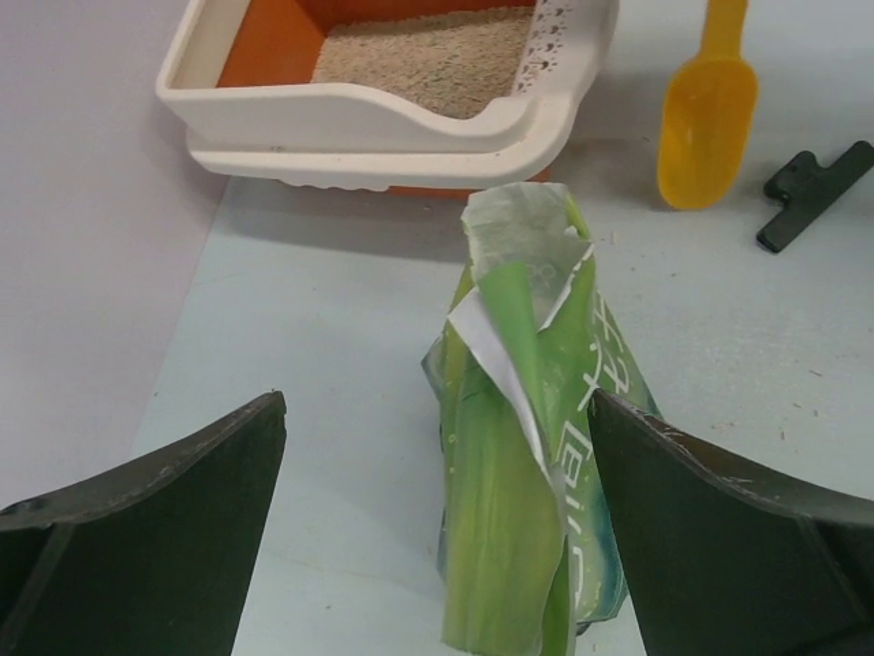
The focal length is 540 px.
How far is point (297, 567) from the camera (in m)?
0.482
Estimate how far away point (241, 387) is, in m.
0.558
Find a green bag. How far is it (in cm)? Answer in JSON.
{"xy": [529, 342], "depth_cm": 16.7}
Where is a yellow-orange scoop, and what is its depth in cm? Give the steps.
Location: (714, 89)
Opposite edges: (666, 95), (753, 112)
Apparent size = √((753 - 666)² + (112 - 95)²) = 89 px
Real size ≈ 6.0 cm
Distance = focal length × real size / apparent size = 540 × 6.0 / 89 = 36.4 cm
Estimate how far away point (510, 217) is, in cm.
29.7
